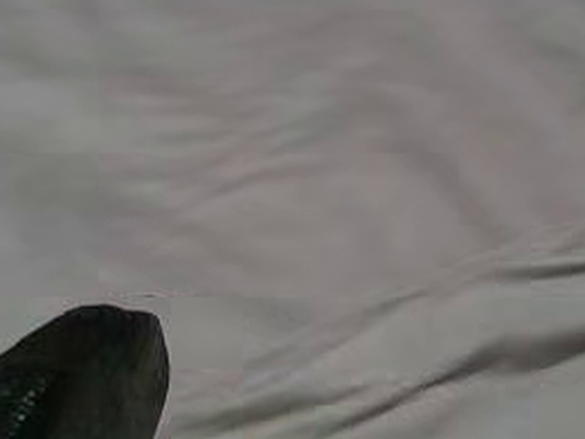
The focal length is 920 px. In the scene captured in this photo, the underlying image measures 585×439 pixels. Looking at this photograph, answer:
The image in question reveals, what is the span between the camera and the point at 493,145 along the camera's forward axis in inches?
23.08

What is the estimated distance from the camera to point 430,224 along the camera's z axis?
1.708 ft

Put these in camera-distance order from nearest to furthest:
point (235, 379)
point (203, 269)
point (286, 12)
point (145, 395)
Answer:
point (145, 395) → point (235, 379) → point (203, 269) → point (286, 12)

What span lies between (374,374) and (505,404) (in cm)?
5.7

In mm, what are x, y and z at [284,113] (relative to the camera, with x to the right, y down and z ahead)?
(-4, -73, 645)

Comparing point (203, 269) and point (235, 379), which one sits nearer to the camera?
point (235, 379)

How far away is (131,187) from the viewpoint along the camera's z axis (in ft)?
1.949

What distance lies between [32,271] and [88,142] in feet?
0.428

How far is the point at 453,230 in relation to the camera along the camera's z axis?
0.512 meters

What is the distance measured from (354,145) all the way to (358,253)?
10.9 cm

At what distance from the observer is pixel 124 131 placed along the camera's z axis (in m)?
0.646

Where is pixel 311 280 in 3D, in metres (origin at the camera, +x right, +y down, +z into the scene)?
(0.011, 0.034, 0.500)

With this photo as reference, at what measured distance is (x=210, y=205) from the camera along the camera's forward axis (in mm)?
571

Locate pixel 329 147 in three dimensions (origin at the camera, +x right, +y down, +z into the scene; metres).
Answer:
(0.025, -0.047, 0.601)

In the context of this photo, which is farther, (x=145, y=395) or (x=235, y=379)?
(x=235, y=379)

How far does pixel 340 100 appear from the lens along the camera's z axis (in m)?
0.652

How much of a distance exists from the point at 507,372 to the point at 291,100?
0.336 m

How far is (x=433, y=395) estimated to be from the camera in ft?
1.212

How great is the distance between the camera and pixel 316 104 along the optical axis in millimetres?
651

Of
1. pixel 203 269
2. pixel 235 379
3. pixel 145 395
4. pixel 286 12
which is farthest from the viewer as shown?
pixel 286 12

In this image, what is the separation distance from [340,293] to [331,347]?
0.292 ft

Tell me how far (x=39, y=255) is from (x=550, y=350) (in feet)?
1.003
